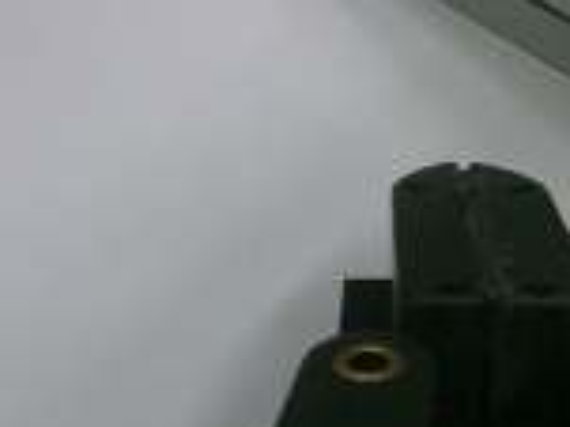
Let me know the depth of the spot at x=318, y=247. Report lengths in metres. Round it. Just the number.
0.13
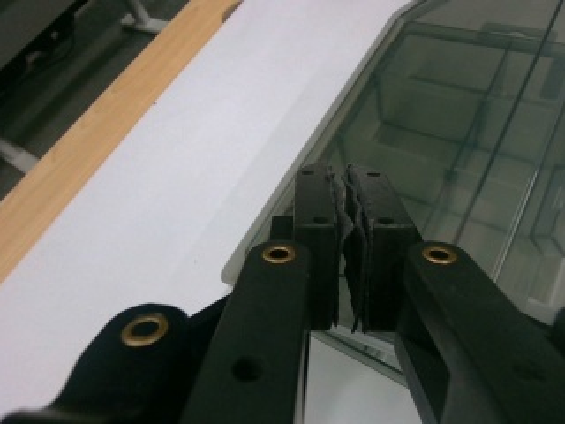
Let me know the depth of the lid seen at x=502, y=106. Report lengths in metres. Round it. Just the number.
0.20
